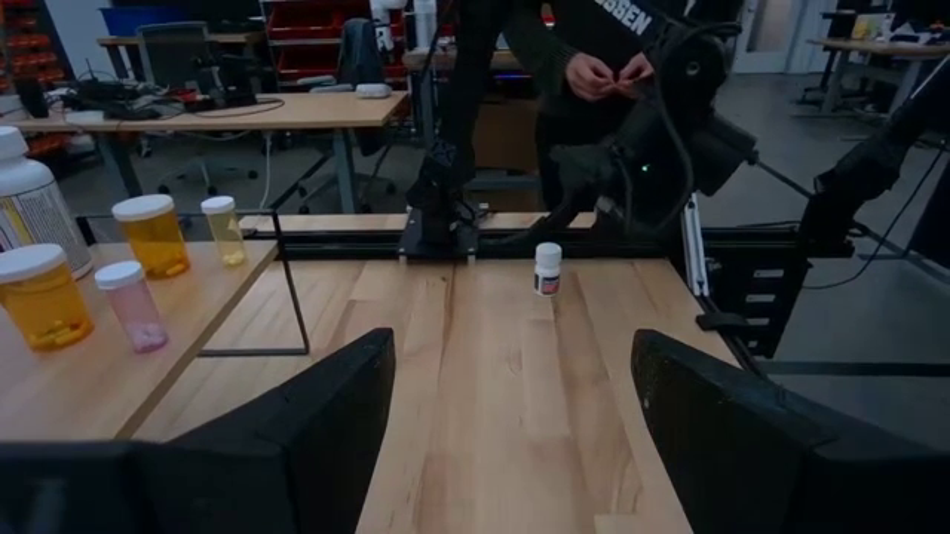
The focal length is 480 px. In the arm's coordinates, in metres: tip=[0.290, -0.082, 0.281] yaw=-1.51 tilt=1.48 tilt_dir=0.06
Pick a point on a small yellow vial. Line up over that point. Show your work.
Small yellow vial: pixel (146, 217)
Where the gripper would land: below the image
Offset right in the image ≈ -0.294 m
Offset up in the image ≈ 0.298 m
Image right, in the arm's axes = (cos(yaw), sin(yaw)) = (cos(-1.51), sin(-1.51)) = (0.061, -0.998)
Image up, in the arm's axes = (-sin(yaw), cos(yaw)) = (0.998, 0.061)
Move = offset right * image right + offset up * image up = -0.294 * (0.061, -0.998) + 0.298 * (0.998, 0.061) = (0.279, 0.312) m
Goal = tip + move = (0.290, -0.082) + (0.279, 0.312) = (0.569, 0.230) m
Length of the move = sqrt(0.279^2 + 0.312^2) = 0.419 m
Already lined up (within 0.02 m)? 0.419 >= 0.02, so no
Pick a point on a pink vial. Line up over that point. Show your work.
Pink vial: pixel (120, 276)
Where the gripper would land: below the image
Offset right in the image ≈ -0.246 m
Offset up in the image ≈ 0.193 m
Image right, in the arm's axes = (cos(yaw), sin(yaw)) = (cos(-1.51), sin(-1.51)) = (0.061, -0.998)
Image up, in the arm's axes = (-sin(yaw), cos(yaw)) = (0.998, 0.061)
Move = offset right * image right + offset up * image up = -0.246 * (0.061, -0.998) + 0.193 * (0.998, 0.061) = (0.178, 0.257) m
Goal = tip + move = (0.290, -0.082) + (0.178, 0.257) = (0.468, 0.175) m
Length of the move = sqrt(0.178^2 + 0.257^2) = 0.313 m
Already lined up (within 0.02 m)? 0.313 >= 0.02, so no
